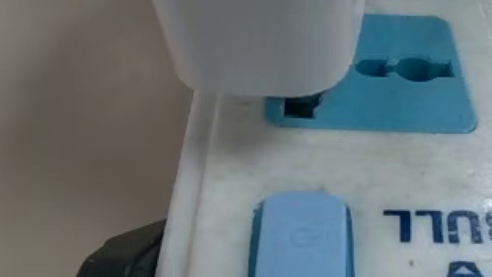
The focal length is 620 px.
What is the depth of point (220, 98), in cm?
10.2
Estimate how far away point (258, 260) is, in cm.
7.4
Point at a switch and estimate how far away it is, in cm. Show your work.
Pixel: (304, 241)
Endpoints: (257, 258), (348, 258)
Apparent size = 348 - 257 = 91 px
True size ~ 1.1 cm
Distance from the camera = focal length * true size / apparent size = 620 * 1.1 / 91 = 7.5 cm
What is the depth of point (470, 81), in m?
0.106
